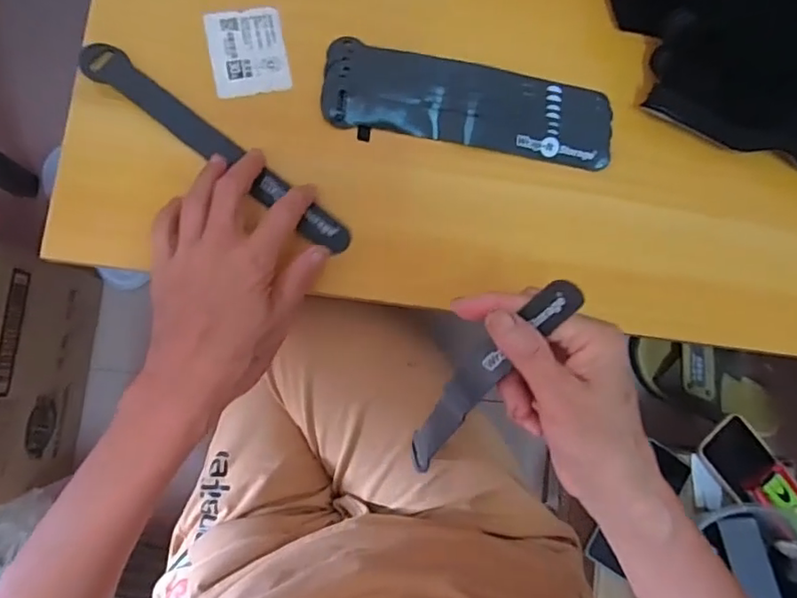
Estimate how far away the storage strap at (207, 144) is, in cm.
36.1
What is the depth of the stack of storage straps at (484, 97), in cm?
39.2
